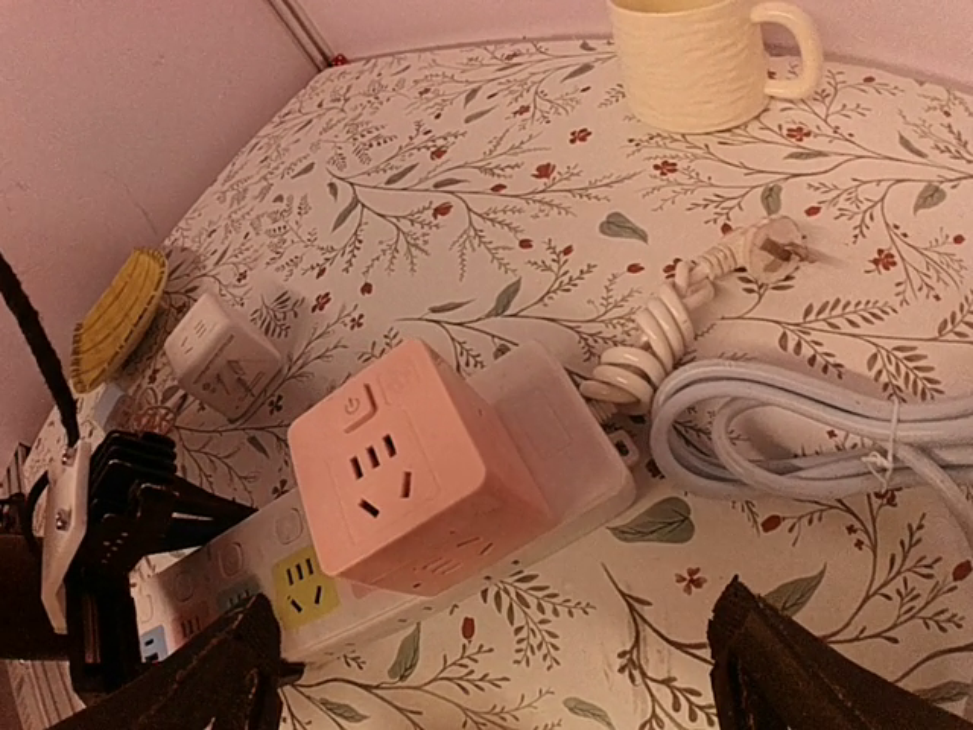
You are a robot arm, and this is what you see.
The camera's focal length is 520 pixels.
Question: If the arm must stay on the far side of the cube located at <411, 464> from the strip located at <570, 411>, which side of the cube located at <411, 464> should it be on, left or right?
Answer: left

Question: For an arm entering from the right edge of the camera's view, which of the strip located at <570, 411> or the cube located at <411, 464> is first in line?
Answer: the strip

